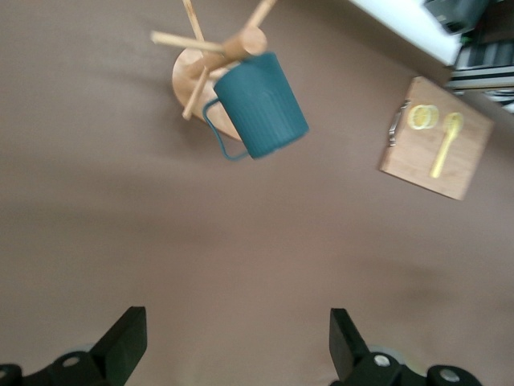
Which direction along each gripper axis, and how far, to get the fingertips on the cup at (254, 92)?
Head 0.5 cm to the right, 15.2 cm up and 16.1 cm forward.
